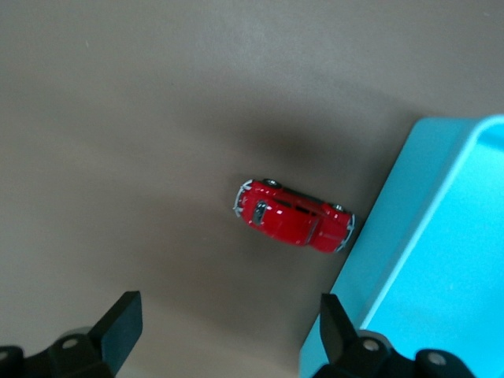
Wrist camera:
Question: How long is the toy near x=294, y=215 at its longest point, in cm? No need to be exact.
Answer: Around 12 centimeters

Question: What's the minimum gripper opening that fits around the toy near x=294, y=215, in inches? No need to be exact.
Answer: Around 2 inches

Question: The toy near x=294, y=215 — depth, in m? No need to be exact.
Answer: Around 0.27 meters

